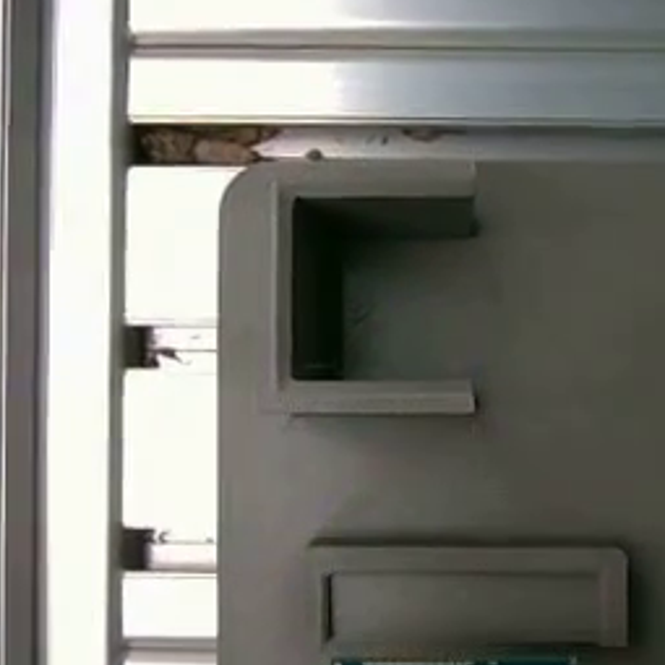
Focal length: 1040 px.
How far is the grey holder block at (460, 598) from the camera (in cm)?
18.6
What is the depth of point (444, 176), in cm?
15.8
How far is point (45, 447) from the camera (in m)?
0.206
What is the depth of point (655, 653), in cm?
19.5
